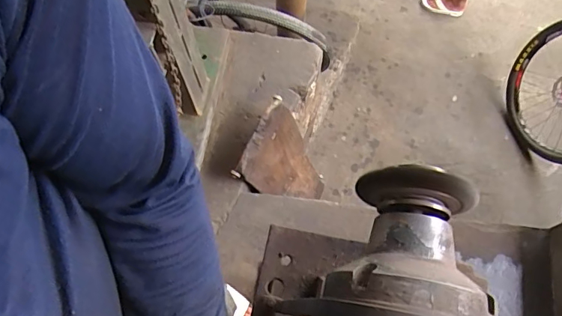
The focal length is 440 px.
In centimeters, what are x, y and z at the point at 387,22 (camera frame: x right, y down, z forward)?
(64.9, -82.2, 269.3)

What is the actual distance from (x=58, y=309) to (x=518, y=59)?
253.2 cm

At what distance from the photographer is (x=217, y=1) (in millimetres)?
1626

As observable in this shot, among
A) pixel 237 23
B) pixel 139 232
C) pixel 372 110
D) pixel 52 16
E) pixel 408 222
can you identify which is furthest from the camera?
pixel 372 110

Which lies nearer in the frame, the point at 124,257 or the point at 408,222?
the point at 124,257

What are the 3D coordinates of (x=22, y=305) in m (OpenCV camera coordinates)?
(-0.145, 0.083, 0.249)

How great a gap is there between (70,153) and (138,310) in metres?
0.150

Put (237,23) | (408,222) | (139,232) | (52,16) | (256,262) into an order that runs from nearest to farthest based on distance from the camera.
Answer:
(52,16) < (139,232) < (408,222) < (256,262) < (237,23)

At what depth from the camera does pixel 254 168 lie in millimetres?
1404

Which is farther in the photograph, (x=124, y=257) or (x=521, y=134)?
(x=521, y=134)

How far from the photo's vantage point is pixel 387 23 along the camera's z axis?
2.694 meters

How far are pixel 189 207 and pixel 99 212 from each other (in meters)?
0.067

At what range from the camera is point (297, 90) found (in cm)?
157.3

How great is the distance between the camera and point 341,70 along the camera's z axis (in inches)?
93.73

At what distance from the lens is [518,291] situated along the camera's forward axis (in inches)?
50.54

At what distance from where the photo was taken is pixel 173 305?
347mm

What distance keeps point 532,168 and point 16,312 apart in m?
2.424

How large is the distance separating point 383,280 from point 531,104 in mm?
2275

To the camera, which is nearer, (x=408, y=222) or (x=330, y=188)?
(x=408, y=222)

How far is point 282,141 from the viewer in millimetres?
1519

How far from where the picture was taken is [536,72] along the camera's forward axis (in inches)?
88.40

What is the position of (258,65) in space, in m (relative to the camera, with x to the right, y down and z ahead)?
(-0.083, -0.334, 1.599)

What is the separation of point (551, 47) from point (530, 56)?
0.096 meters
